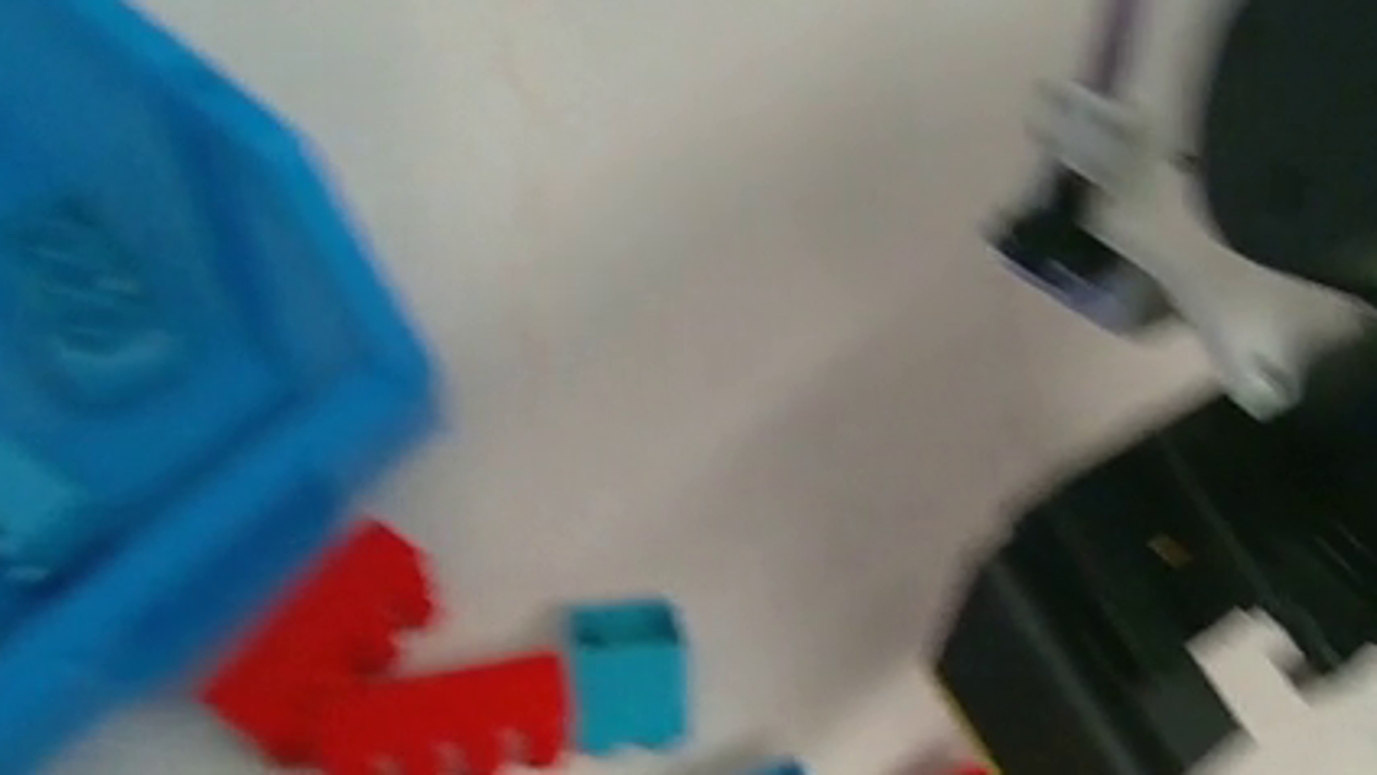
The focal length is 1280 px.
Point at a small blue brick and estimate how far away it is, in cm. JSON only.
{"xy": [629, 652], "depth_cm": 33.6}
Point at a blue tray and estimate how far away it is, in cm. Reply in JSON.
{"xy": [86, 366], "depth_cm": 36.5}
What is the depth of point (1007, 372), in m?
0.434
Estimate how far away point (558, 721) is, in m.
0.328
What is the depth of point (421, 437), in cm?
36.0
